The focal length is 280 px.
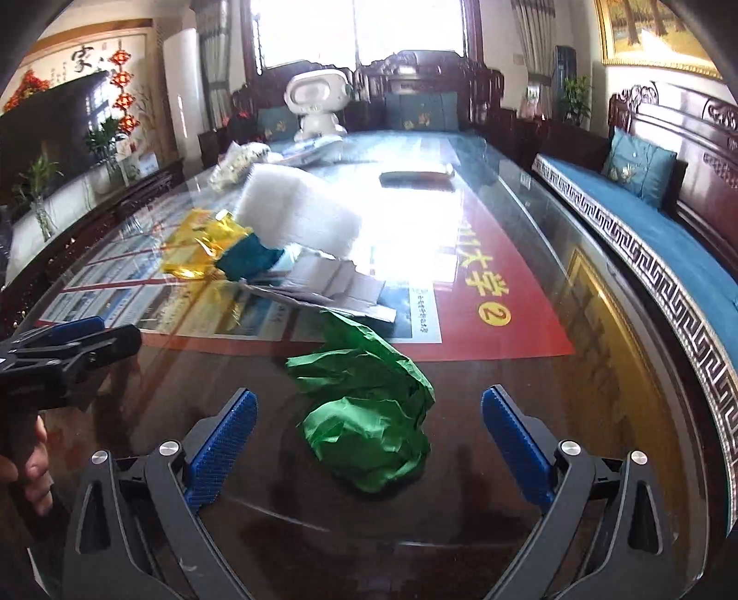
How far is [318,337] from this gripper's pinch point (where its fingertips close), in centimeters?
6.6

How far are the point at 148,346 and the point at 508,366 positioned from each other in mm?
269

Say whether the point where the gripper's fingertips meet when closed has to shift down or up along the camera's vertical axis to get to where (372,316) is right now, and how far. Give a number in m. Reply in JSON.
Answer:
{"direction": "up", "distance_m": 0.032}

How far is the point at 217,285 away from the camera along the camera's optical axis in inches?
9.43

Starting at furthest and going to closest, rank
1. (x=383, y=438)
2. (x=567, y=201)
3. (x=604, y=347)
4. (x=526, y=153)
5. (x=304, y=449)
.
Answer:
1. (x=526, y=153)
2. (x=567, y=201)
3. (x=604, y=347)
4. (x=304, y=449)
5. (x=383, y=438)

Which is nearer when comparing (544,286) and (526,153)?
(544,286)

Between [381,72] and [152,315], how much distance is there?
89.41 inches

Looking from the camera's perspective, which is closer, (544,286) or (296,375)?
(296,375)

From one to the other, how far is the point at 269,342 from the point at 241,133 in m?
2.172

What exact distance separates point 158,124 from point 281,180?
9.062ft

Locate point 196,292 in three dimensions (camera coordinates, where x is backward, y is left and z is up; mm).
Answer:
(-234, 162, 17)

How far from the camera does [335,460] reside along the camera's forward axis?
98mm

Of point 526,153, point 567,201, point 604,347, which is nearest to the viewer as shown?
point 604,347

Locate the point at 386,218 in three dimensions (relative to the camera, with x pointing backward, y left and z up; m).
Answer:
(-0.317, -0.022, 0.106)

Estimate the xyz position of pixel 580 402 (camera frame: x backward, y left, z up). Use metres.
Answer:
(-0.126, -0.127, -0.055)

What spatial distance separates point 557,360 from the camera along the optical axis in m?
0.152

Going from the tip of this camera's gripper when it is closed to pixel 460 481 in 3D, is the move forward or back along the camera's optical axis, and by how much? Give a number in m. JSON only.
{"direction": "back", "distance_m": 0.021}

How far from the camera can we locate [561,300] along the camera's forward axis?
0.194 metres

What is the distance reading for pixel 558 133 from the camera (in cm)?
102.6

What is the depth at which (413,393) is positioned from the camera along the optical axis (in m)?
0.116

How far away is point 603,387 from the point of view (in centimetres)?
13.0

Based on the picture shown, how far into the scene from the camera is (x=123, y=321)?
0.210 m

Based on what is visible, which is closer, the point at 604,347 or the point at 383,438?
the point at 383,438

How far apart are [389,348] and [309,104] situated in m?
1.121

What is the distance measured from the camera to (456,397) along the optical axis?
14.3 cm

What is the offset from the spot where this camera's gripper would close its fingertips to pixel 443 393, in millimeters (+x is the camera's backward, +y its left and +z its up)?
(-16, -41, -9)

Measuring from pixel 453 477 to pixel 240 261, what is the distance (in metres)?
0.215
